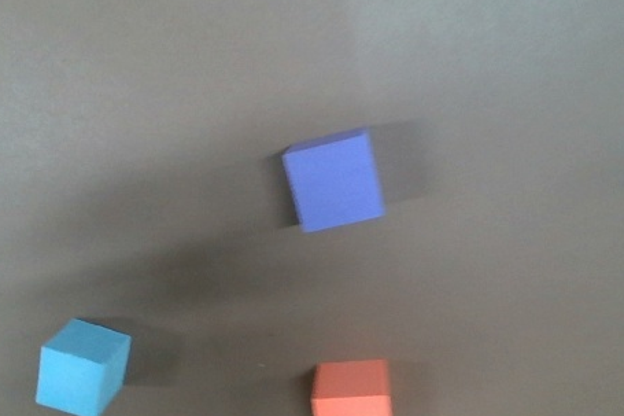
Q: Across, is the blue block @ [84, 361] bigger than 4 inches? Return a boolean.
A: False
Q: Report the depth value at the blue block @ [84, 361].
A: Along the camera's viewing axis, the blue block @ [84, 361] is 18.4 inches out.
